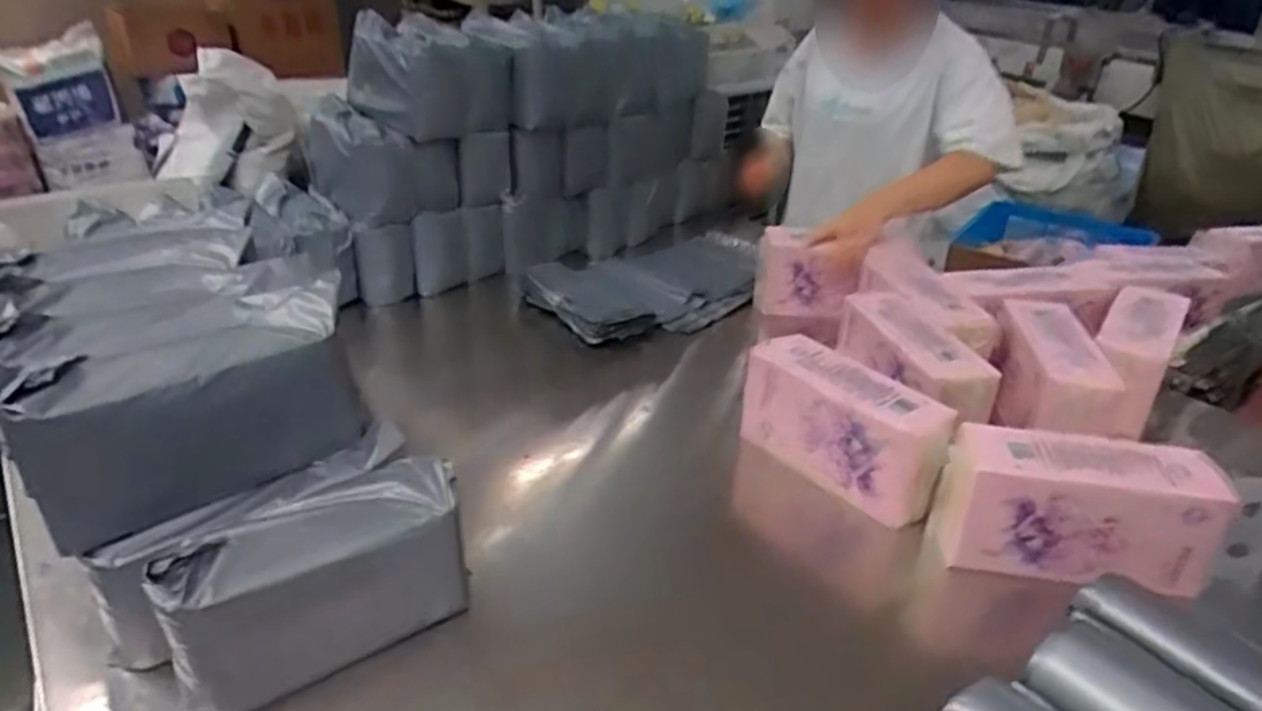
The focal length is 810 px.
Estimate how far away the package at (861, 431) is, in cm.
97.2
